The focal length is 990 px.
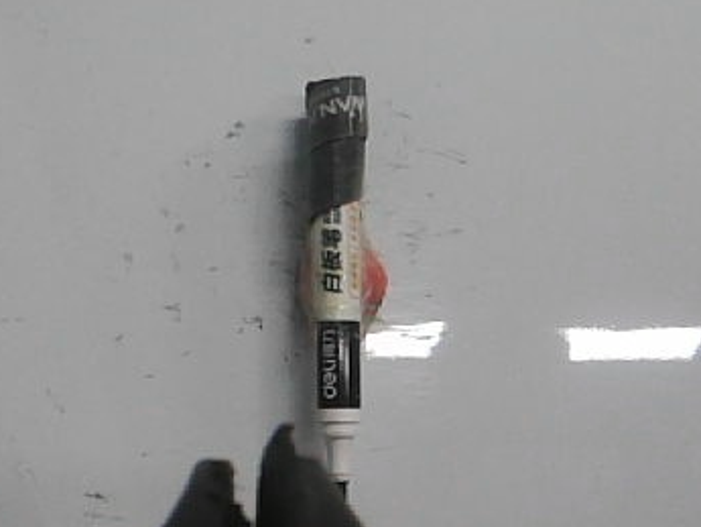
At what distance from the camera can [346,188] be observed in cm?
32.1

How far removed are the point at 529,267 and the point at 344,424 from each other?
0.086 metres

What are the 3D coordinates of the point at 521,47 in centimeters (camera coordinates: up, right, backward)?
(7.5, 5.9, -35.9)

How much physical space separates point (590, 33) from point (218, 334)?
16.7 cm

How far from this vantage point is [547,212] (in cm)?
35.2

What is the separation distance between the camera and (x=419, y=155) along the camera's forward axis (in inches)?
13.87

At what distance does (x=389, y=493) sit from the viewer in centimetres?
33.6

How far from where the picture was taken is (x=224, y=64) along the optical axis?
13.86 inches

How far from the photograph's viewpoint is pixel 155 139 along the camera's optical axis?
34.7cm

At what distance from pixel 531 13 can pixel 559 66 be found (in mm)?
21

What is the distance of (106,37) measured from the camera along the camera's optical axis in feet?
1.152

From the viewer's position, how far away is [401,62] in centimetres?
35.6

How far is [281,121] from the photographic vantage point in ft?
1.150

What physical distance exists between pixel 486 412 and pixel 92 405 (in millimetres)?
134

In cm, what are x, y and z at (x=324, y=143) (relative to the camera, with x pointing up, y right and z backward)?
(3.9, -0.9, -32.4)

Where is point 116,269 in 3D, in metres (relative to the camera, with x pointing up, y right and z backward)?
(-0.002, -0.081, -0.340)

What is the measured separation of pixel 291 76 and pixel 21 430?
0.507 ft
